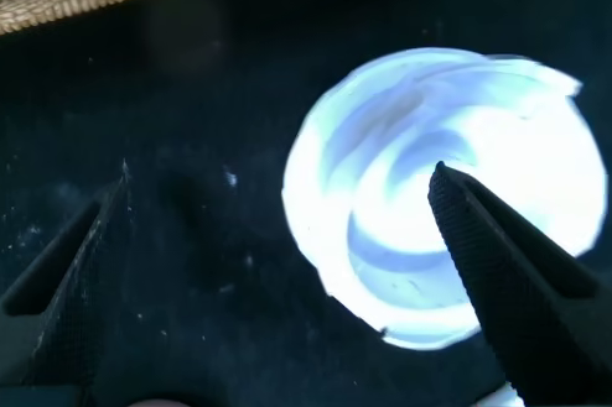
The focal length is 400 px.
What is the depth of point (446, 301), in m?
0.146
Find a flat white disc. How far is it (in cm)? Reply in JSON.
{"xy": [388, 199], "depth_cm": 13.5}
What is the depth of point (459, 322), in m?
0.146
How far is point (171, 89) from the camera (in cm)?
14.0
